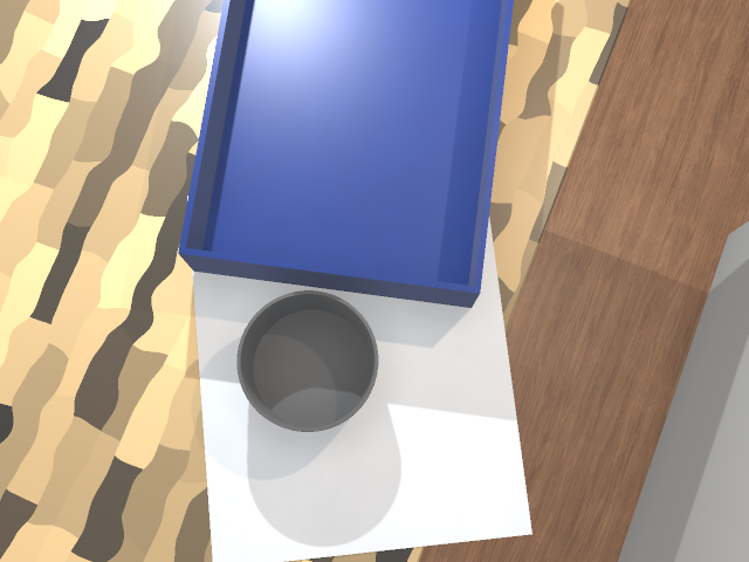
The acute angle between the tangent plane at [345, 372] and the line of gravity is 90°.
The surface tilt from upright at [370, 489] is 90°.
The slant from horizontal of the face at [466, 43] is 0°.
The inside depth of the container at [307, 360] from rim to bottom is 6.1 cm.
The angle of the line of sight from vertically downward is 11°.
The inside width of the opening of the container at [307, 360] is 12.8 cm.
